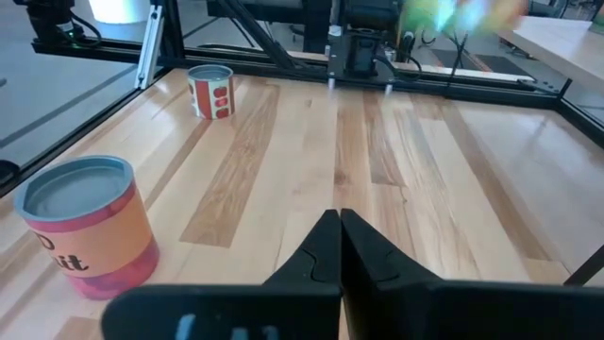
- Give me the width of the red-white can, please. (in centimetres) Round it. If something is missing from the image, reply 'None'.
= 6
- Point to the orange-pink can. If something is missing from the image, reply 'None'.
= <84, 228>
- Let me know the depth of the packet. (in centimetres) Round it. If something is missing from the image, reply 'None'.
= None
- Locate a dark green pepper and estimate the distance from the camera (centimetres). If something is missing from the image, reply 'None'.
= None
